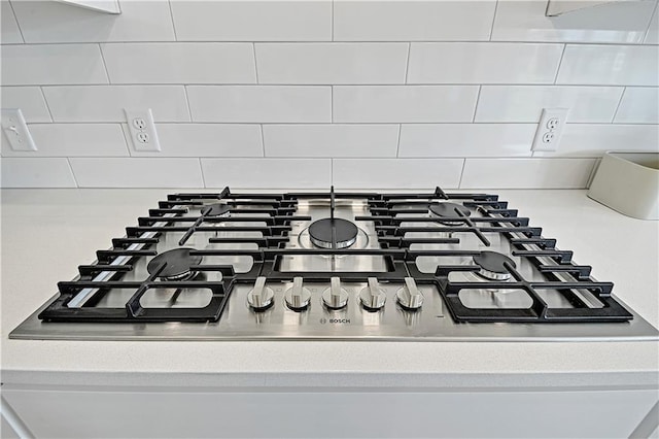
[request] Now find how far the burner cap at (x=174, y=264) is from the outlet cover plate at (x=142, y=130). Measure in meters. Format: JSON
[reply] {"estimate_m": 0.477}
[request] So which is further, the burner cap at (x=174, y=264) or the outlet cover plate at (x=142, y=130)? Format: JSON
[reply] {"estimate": "outlet cover plate"}
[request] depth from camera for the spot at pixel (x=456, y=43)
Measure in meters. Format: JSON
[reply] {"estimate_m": 0.943}
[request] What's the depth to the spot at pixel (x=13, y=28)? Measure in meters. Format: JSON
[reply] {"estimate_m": 0.956}
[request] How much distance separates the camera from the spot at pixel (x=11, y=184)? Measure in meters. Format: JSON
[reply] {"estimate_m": 1.126}
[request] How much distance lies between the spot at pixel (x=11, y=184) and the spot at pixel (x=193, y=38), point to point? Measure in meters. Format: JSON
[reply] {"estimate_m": 0.685}
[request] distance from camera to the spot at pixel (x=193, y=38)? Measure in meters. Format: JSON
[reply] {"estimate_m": 0.945}
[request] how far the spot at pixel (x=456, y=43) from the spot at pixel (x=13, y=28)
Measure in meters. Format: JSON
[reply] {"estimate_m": 1.056}
